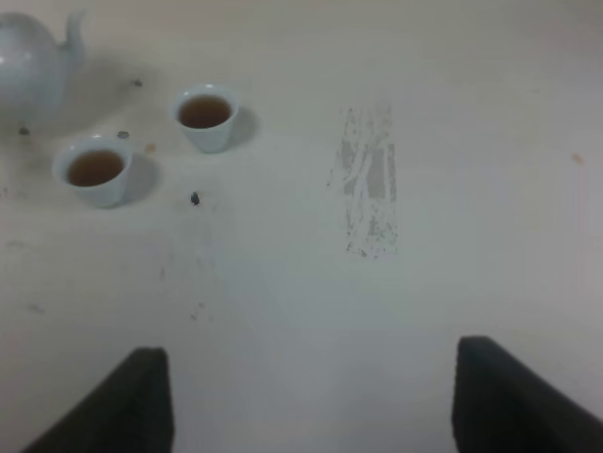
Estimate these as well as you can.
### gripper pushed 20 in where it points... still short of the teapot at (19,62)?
no

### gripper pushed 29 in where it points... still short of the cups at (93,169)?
no

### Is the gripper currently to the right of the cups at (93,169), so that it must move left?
yes

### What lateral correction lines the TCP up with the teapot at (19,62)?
7.1 in left

